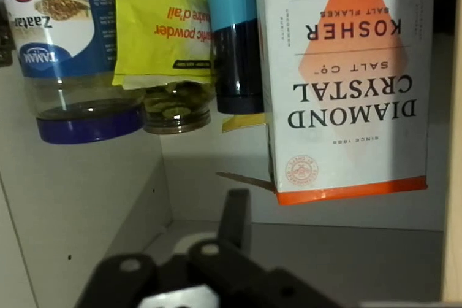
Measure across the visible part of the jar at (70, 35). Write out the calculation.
Real size ≈ 7.8 cm
Edges: (16, 46), (115, 27)
Apparent size = √((115 − 16)² + (46 − 27)²) = 101 px
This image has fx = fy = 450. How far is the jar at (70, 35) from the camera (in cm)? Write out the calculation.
Distance = focal length × real size ÷ apparent size = 450 × 7.8 ÷ 101 = 34.8 cm
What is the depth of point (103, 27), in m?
0.37
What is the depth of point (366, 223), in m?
0.63
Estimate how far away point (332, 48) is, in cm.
33.3
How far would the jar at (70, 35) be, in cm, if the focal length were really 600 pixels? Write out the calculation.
Distance = focal length × real size ÷ apparent size = 600 × 7.8 ÷ 101 = 46.3 cm
